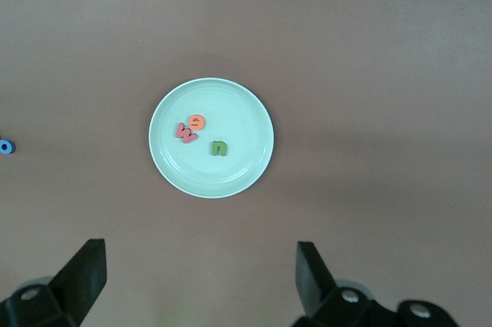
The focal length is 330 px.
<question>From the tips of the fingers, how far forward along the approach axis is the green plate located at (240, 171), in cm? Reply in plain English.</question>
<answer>To be level with the green plate located at (240, 171), the gripper must still advance 37.9cm.</answer>
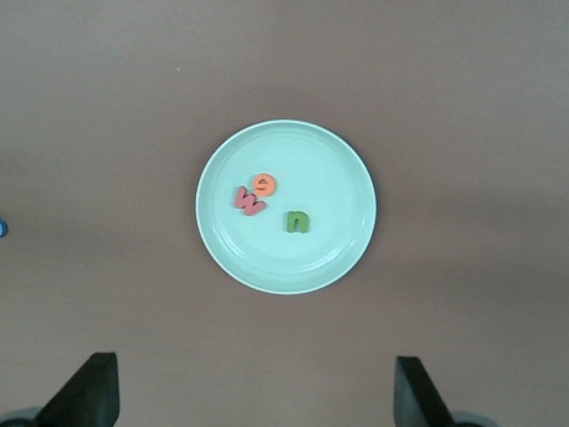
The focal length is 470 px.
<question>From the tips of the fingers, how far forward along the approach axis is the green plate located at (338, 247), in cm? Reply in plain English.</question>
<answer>To be level with the green plate located at (338, 247), the gripper must still advance 37.8cm.</answer>
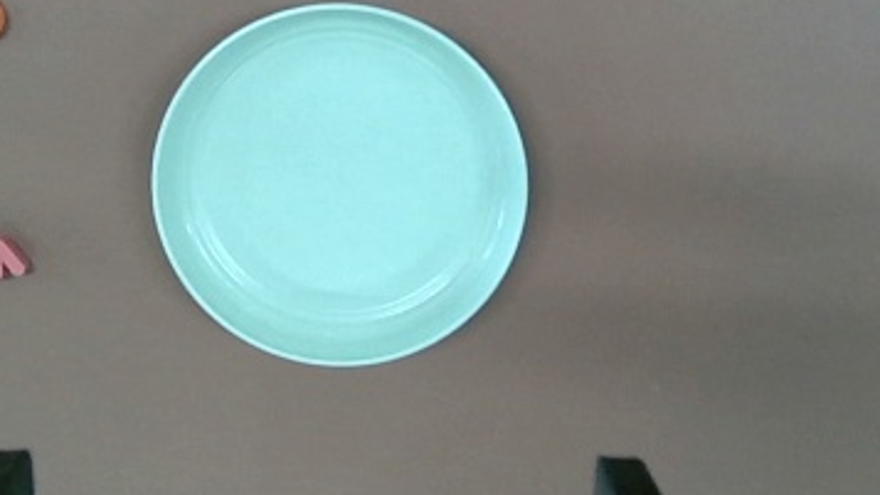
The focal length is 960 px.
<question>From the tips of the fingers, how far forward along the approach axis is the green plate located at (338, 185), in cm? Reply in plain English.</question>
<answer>To be level with the green plate located at (338, 185), the gripper must still advance 36.2cm.</answer>
